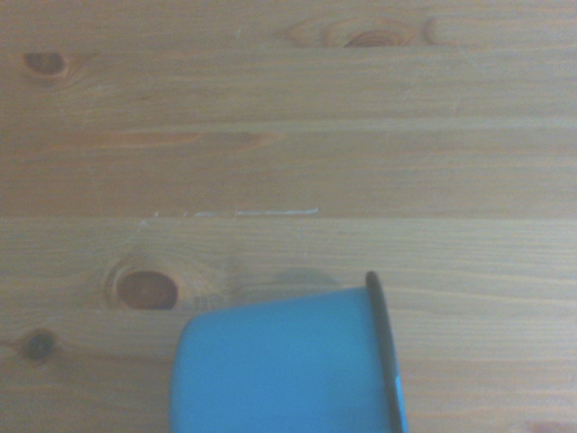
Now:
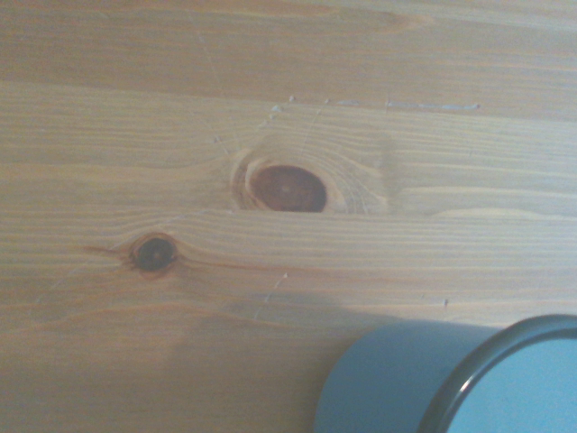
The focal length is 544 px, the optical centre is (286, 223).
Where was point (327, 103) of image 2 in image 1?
[185, 216]
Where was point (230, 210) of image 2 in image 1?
[98, 310]
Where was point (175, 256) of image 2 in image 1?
[54, 348]
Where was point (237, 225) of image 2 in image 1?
[103, 321]
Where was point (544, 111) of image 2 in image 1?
[387, 209]
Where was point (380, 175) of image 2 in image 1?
[226, 276]
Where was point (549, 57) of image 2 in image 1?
[397, 157]
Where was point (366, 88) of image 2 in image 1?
[219, 201]
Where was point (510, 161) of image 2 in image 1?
[348, 258]
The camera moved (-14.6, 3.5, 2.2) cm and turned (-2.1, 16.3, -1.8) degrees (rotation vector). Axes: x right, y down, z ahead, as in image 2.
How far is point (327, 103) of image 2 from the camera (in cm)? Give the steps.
In image 1: (185, 216)
Lens distortion: small
Corrected for the turn = (185, 216) rotated by (2.1, -16.3, 1.8) degrees = (11, 188)
Parallax in x = 11 − 327 = -316 px
Pixels from centre = 11 − 286 = -275 px
Depth = (focal length × move right − pixels from centre × move ahead) / parallax = (544 × (-14.6) − (-275) × 2.2) / (-316) = (-7942.4 − (-605)) / (-316) = -7337.4 / (-316) = 23.2 cm
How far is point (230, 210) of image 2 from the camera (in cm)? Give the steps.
In image 1: (98, 310)
Lens distortion: small
Corrected for the turn = (98, 310) rotated by (2.1, -16.3, 1.8) degrees = (-101, 292)
Parallax in x = -101 − 230 = -331 px
Pixels from centre = -101 − 286 = -387 px
Depth = (focal length × move right − pixels from centre × move ahead) / parallax = (544 × (-14.6) − (-387) × 2.2) / (-331) = (-7942.4 − (-851.4)) / (-331) = -7091 / (-331) = 21.4 cm
